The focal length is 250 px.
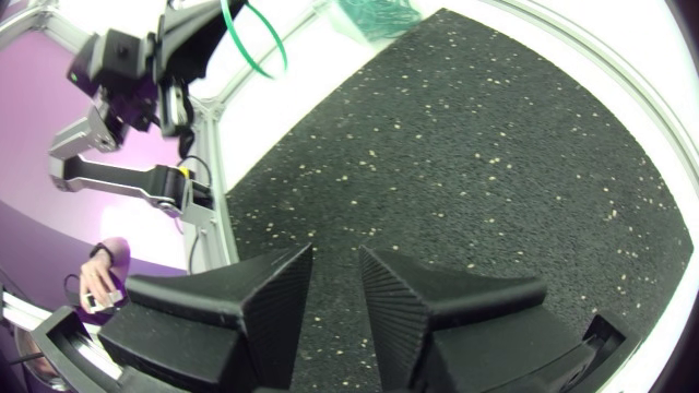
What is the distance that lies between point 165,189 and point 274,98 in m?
0.314

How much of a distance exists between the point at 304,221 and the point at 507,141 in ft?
0.950

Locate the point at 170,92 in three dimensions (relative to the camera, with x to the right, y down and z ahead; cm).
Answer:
(-14.0, -7.7, 16.2)

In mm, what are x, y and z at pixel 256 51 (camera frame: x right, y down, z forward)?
(-252, -401, 647)

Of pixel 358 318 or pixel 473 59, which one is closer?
pixel 358 318

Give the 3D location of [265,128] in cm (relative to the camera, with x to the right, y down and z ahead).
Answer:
(-15.7, -12.0, 50.7)

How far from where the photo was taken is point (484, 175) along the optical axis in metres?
0.242

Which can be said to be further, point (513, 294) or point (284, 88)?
point (284, 88)

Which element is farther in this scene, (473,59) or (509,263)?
(473,59)

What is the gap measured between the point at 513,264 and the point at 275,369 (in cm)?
23.9

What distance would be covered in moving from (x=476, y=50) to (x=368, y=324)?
1.332ft

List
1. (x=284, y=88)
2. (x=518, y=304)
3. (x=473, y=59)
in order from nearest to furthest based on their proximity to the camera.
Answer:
(x=518, y=304) → (x=473, y=59) → (x=284, y=88)

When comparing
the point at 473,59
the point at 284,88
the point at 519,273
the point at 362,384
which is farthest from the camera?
the point at 284,88

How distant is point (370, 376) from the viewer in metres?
0.222

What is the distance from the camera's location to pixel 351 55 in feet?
1.489

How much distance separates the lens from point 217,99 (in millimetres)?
674

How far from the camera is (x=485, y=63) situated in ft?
0.922

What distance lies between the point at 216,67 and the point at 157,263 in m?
1.200

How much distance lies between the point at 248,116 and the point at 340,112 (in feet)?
0.984

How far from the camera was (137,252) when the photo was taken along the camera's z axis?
103.3 centimetres

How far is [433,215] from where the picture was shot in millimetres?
260

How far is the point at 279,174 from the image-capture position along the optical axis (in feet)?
1.372

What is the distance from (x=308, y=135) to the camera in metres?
0.411
